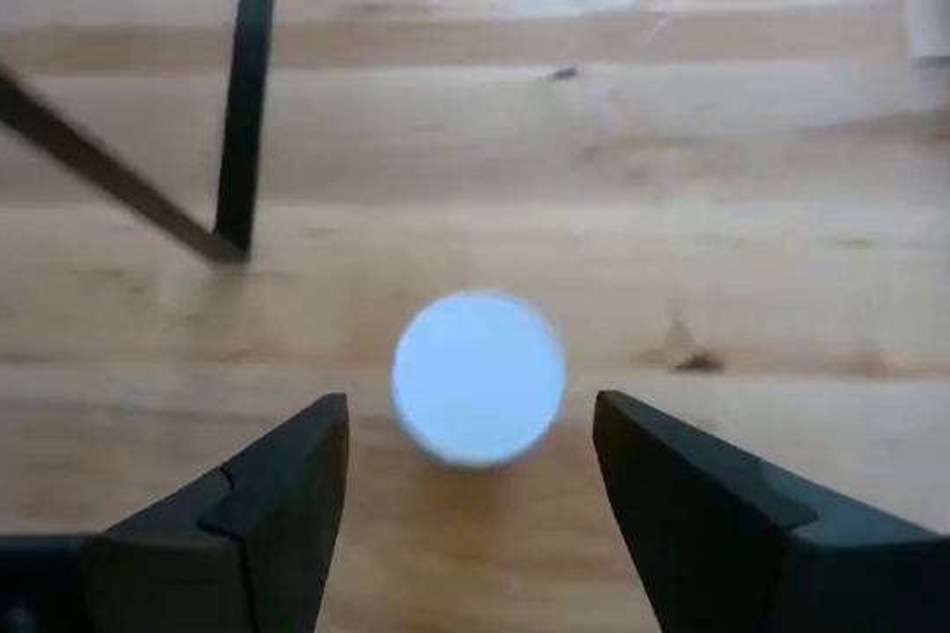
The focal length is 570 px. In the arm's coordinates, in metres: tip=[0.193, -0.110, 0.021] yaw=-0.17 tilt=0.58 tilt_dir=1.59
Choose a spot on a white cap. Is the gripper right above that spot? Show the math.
White cap: at (479, 371)
Spot straight below the gripper: (481, 413)
Gap right in the picture: about 0.001 m
Gap up in the picture: about 0.005 m
Picture right, in the arm's axes = (cos(yaw), sin(yaw)) = (cos(-0.17), sin(-0.17)) = (0.986, -0.169)
Picture up, in the arm's axes = (-sin(yaw), cos(yaw)) = (0.169, 0.986)
Move = gap right * picture right + gap up * picture up = 0.001 * (0.986, -0.169) + 0.005 * (0.169, 0.986) = (0.002, 0.005) m
New position = tip + move = (0.193, -0.110) + (0.002, 0.005) = (0.195, -0.105) m
Length of the move = sqrt(0.002^2 + 0.005^2) = 0.005 m
Lined up (within 0.02 m)? 0.005 < 0.02, so yes
